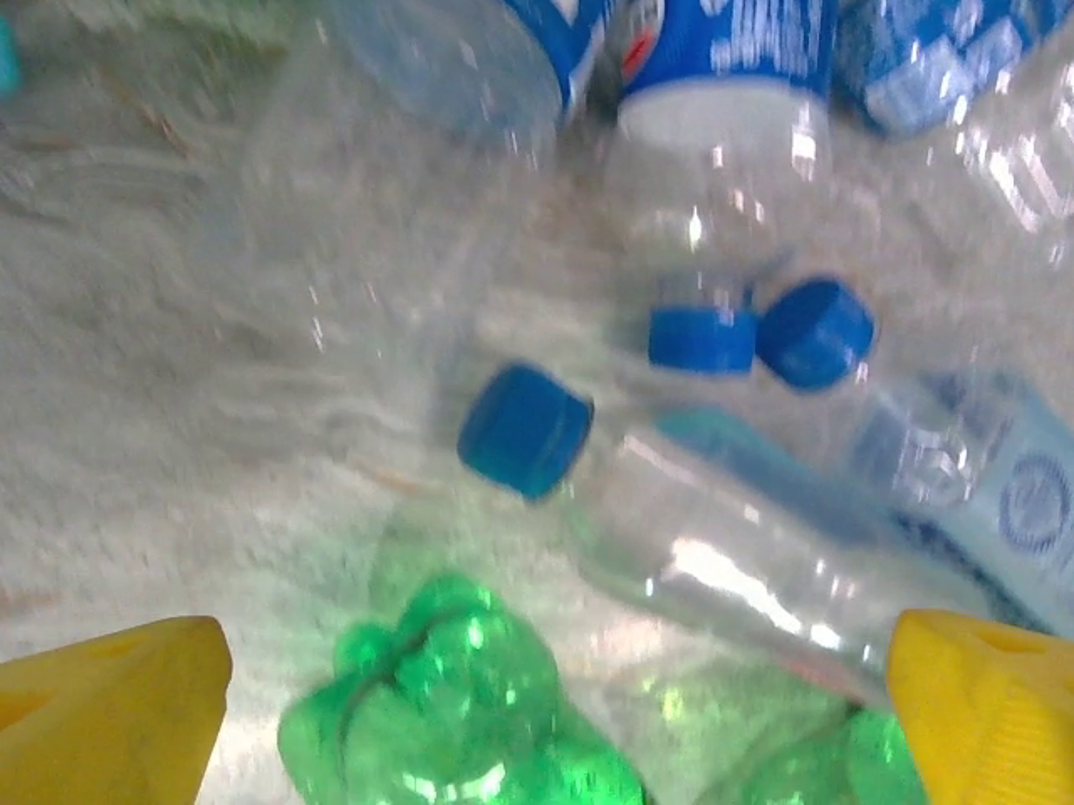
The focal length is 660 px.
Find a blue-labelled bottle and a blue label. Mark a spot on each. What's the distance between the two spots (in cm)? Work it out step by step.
Blue-labelled bottle: pixel (957, 445), depth ≈ 19.6 cm
Blue label: pixel (781, 41), depth ≈ 15.7 cm
Difference in the image plane ≈ 12.0 cm
Depth difference = 19.6 - 15.7 = 3.9 cm
Total distance = √(difference in the image plane² + depth difference²) = √(12.0² + 3.9²) = 12.6 cm
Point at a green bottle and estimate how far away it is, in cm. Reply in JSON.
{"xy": [445, 708], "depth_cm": 13.6}
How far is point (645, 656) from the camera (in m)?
0.208
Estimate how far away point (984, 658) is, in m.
0.073
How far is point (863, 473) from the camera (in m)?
0.207
